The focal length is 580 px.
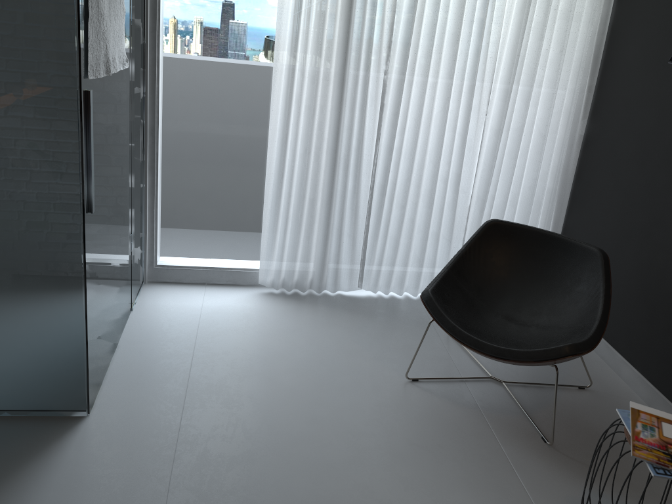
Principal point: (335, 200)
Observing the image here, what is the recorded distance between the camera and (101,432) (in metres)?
2.21

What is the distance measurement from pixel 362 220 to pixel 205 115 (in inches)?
42.6

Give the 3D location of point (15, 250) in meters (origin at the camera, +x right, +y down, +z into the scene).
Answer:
(-1.13, 0.18, 2.05)

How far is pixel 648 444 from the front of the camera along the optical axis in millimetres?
1775

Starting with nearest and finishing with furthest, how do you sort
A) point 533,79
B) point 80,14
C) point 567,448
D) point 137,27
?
point 80,14
point 567,448
point 137,27
point 533,79

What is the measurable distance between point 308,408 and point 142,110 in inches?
68.2

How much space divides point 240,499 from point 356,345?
3.73 ft

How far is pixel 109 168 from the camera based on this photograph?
2391 mm

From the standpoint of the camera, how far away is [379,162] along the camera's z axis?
3342mm

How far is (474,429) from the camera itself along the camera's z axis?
2.45 metres

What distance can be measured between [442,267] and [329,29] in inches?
61.7

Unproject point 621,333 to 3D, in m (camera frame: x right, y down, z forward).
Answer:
(1.47, 0.69, 2.99)

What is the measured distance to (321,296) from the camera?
3482 mm

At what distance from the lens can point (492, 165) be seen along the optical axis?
3.36 m

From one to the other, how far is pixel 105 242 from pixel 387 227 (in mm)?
1628

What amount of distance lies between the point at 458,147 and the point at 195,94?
151 centimetres

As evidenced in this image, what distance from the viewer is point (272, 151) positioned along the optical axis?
3217 mm

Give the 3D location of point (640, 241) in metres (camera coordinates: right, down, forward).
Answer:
(1.52, 0.20, 2.88)

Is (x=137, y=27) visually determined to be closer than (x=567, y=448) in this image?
No

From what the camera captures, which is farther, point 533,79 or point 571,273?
point 533,79

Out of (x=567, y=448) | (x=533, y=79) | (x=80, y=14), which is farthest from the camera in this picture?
(x=533, y=79)

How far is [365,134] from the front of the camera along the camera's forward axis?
3.28 meters

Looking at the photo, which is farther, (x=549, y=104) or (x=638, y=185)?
(x=549, y=104)
